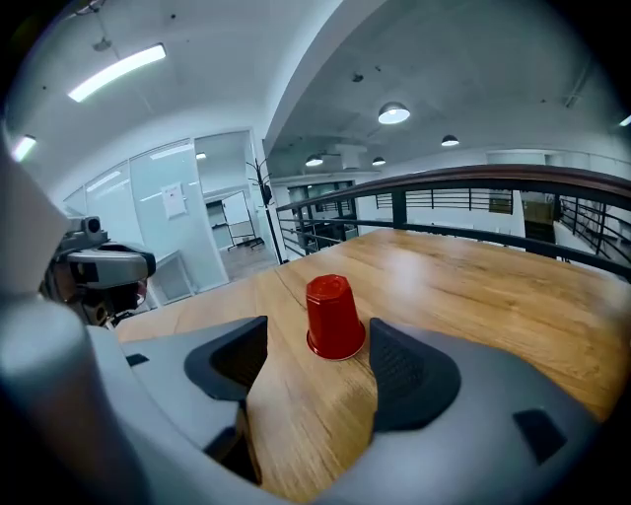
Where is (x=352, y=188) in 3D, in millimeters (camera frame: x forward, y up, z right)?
(873, 371, 222)

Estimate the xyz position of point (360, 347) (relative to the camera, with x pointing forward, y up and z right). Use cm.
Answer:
(14.7, -11.1, 4.9)

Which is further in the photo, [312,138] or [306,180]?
[306,180]

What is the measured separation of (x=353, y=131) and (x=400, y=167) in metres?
2.294

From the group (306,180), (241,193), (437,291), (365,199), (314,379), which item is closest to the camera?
(314,379)

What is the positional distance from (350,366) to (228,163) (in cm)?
508.5

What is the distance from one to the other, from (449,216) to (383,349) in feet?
19.132

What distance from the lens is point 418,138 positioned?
11.977 ft

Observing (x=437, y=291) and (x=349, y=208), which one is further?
(x=349, y=208)

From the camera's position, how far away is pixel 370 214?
6.520 m

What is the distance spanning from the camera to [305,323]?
0.667 feet

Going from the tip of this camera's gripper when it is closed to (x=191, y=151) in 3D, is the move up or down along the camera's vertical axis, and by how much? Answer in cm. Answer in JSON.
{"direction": "up", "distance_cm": 145.7}

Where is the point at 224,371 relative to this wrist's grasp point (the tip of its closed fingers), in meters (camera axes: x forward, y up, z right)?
(-0.059, 0.000, -0.033)

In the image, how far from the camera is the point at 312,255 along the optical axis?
45.4 cm

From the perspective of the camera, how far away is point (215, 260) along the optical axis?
2037 millimetres

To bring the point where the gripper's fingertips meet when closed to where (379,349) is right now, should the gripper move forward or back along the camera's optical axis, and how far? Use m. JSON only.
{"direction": "back", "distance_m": 0.039}

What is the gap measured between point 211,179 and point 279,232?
322.7 centimetres

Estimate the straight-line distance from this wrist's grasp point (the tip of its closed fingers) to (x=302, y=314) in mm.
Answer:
128

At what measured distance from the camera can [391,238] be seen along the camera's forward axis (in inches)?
18.54

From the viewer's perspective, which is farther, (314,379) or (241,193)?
(241,193)

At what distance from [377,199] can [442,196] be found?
105.53 inches

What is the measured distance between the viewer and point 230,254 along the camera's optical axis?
13.066 ft

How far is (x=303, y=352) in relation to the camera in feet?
0.512

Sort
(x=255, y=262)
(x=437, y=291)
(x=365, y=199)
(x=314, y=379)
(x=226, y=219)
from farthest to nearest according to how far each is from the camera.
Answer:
(x=365, y=199) > (x=226, y=219) > (x=255, y=262) > (x=437, y=291) > (x=314, y=379)

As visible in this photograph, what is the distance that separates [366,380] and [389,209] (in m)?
6.627

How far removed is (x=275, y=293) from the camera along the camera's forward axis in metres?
0.293

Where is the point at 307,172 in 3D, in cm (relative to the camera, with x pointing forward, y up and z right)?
(498.7, 274.6, -33.7)
